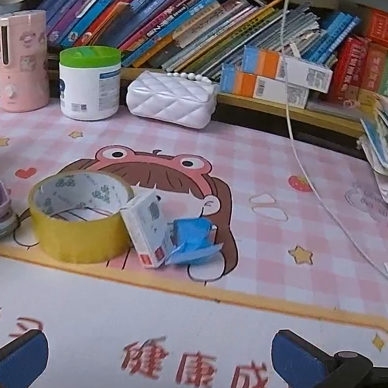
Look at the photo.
Estimate the camera's range to the small white carton near (147,226). It's about 279mm away.
Estimate the camera's range to the point at (187,355). It's about 228mm away.
Estimate the camera's range to the point at (369,351). It's about 249mm away.
Estimate the camera's range to the point at (1,177). It's about 372mm away.
Estimate the camera's range to the point at (32,93). It's about 521mm away.
